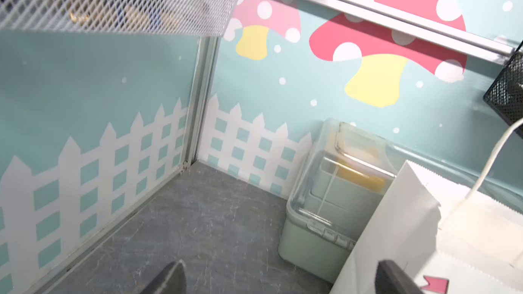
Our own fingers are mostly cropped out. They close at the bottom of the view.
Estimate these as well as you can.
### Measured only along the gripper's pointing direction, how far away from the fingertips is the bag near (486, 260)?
11.7 centimetres.

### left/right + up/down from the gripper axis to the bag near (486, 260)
Right: 21.7 centimetres and down: 13.8 centimetres.

